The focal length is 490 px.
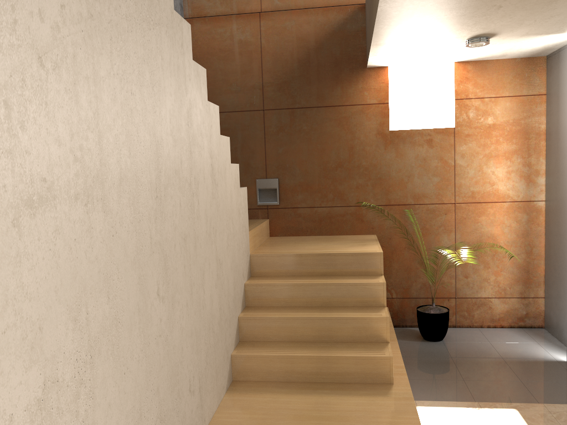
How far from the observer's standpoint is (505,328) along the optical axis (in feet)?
15.4

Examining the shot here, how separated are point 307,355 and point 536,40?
2.99 meters

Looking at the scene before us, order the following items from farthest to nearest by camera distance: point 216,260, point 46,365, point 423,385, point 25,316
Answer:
1. point 423,385
2. point 216,260
3. point 46,365
4. point 25,316

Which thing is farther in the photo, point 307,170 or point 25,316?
point 307,170

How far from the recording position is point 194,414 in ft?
8.12

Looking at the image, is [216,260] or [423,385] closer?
[216,260]

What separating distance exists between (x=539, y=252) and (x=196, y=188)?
352 centimetres

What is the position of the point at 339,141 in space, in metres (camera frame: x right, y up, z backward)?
(0.54, 0.69, -4.75)

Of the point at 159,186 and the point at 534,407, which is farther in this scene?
the point at 534,407

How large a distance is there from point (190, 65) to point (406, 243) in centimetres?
275

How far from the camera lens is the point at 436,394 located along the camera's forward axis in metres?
3.40

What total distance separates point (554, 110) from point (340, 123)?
1876mm

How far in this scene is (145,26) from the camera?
1999 mm

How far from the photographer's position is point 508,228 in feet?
15.2

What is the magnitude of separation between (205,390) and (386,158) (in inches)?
114

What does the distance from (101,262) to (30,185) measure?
42 centimetres

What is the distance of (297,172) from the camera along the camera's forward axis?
4.83 meters

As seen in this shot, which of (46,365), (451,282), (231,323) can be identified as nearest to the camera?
(46,365)

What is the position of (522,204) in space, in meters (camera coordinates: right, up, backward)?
(2.23, 0.07, -4.58)

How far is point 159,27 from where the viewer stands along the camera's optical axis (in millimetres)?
2147

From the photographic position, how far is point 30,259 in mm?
1238

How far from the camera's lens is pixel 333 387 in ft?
10.2

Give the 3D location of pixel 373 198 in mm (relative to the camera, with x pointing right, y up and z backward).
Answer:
(872, 137, -4759)
